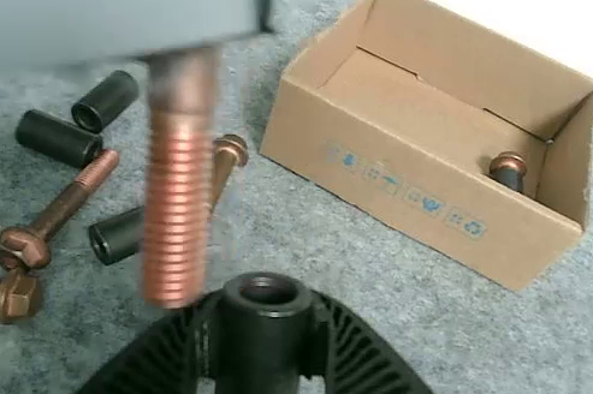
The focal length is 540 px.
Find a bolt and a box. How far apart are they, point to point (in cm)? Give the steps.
Bolt: at (16, 297), depth ≈ 18.8 cm
Box: at (397, 105), depth ≈ 35.5 cm
Difference across the image ≈ 19.1 cm
Depth difference = 35.5 - 18.8 = 16.7 cm
Distance = √(difference across the image² + depth difference²) = √(19.1² + 16.7²) = 25.4 cm
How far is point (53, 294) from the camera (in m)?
0.21
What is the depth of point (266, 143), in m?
0.28
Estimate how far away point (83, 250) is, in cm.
22.2
